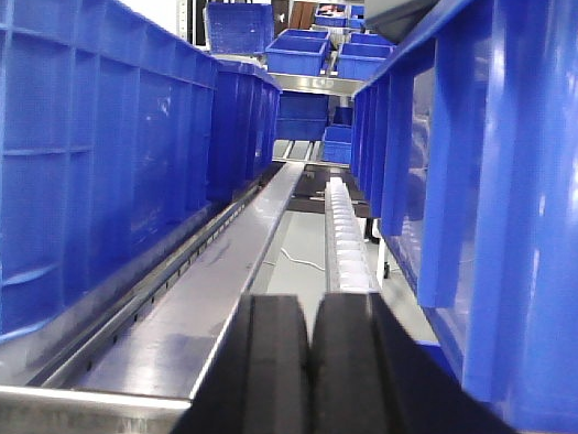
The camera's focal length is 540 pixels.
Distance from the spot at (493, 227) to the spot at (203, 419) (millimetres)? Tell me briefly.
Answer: About 146 millimetres, straight-line.
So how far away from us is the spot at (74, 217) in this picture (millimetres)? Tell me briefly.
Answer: It's 286 millimetres away.
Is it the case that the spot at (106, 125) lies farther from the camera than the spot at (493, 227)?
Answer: yes
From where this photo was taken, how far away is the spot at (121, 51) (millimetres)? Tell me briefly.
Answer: Roughly 316 millimetres.
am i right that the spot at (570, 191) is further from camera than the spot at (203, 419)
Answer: yes
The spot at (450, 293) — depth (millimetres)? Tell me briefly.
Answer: It's 273 millimetres away.
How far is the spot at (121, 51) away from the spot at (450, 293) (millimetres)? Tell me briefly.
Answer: Best guess: 228 millimetres.
